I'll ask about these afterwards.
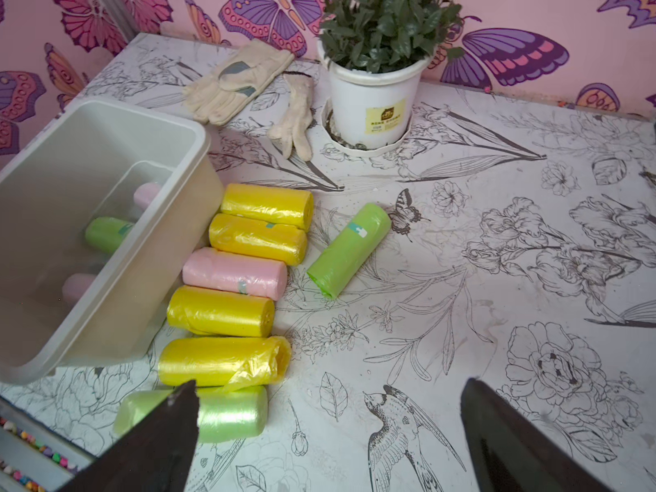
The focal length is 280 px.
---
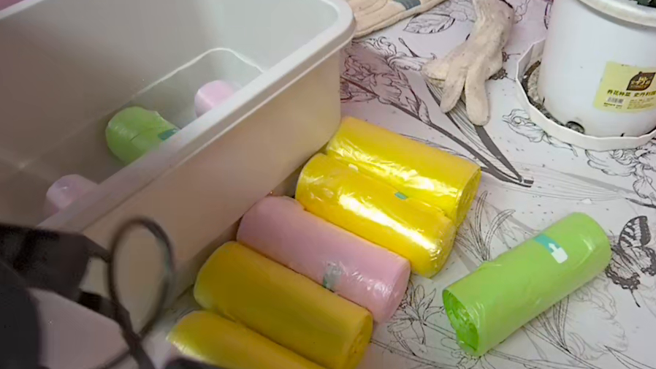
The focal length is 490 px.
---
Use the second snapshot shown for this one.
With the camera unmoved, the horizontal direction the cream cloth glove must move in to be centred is left.
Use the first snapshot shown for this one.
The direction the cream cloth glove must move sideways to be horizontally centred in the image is right.
